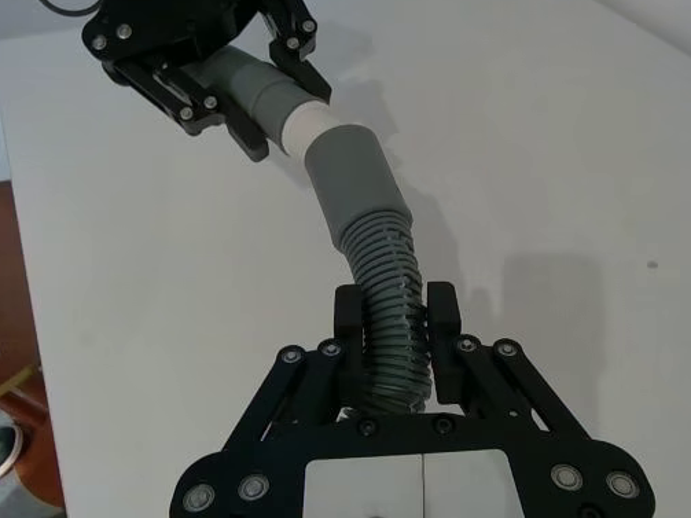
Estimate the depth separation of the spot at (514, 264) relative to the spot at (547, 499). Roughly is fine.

around 18 centimetres

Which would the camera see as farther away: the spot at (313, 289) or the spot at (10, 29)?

the spot at (10, 29)

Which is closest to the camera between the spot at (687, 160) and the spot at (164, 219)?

the spot at (687, 160)

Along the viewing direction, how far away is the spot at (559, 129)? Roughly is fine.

around 33 centimetres

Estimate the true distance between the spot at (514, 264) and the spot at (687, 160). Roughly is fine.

around 12 centimetres

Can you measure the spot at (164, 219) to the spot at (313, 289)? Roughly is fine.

around 12 centimetres

